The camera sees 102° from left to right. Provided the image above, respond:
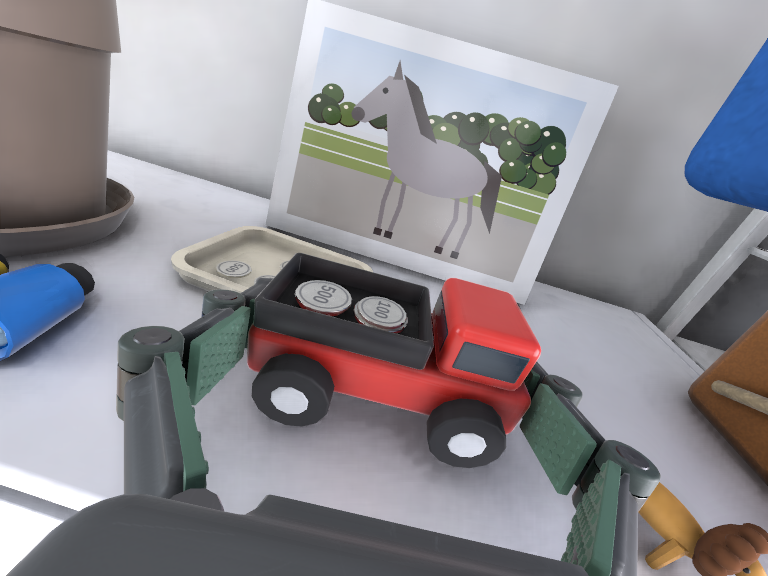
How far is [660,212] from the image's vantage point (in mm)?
382

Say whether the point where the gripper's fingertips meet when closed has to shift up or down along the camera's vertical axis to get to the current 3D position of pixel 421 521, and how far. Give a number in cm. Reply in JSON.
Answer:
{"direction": "down", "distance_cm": 7.4}

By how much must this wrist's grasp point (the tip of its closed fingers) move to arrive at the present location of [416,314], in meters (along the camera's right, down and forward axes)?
(0.012, -0.012, -0.008)

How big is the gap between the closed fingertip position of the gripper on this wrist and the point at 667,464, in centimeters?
19.7

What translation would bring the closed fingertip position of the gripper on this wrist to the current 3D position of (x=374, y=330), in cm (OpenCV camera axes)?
(-0.8, -0.9, -4.6)

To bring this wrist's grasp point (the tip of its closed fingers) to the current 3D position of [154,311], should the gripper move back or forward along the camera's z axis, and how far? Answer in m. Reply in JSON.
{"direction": "forward", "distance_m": 0.031}

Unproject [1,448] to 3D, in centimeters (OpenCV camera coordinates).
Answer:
(-14.5, 6.1, 11.9)

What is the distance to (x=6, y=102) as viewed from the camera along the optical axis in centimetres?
17.5

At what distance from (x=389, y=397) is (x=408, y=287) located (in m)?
0.057

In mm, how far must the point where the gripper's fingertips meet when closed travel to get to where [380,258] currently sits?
187

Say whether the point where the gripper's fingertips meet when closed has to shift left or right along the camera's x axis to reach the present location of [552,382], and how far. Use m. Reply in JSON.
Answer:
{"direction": "right", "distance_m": 0.070}

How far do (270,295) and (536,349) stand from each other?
0.357 feet

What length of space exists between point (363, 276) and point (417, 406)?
0.226 feet

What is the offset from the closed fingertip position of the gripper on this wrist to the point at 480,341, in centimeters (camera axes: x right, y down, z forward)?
(3.3, -0.5, -4.7)

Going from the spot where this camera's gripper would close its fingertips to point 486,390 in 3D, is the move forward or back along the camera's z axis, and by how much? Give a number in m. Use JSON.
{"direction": "back", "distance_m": 0.037}

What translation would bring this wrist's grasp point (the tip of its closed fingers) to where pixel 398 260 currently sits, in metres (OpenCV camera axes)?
(0.012, -0.056, 0.176)

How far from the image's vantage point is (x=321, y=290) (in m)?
0.148

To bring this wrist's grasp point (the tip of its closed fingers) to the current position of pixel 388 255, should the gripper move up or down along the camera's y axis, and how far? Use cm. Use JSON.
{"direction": "up", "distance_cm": 6.2}

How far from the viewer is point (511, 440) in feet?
0.600

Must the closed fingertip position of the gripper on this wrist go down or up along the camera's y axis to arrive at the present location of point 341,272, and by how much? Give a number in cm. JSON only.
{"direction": "up", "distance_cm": 3.4}
